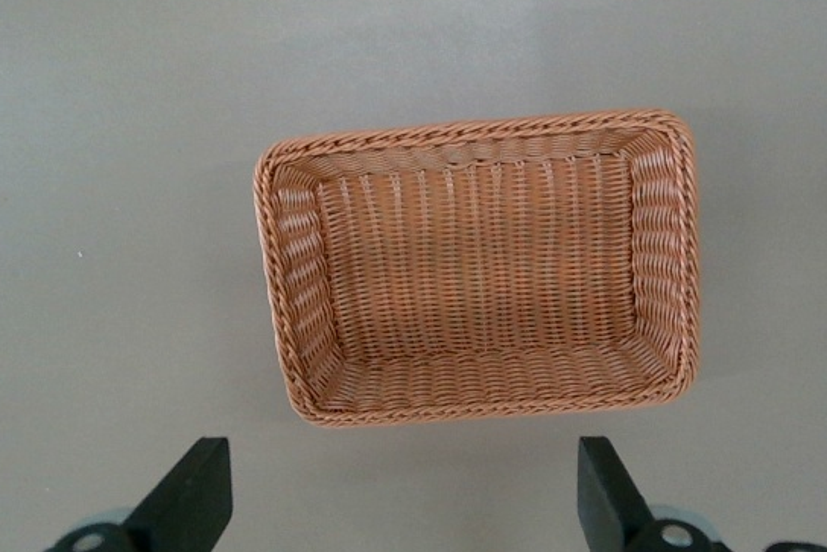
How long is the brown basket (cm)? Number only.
33.5

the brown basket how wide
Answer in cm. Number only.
23.6

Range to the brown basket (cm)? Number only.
52.5

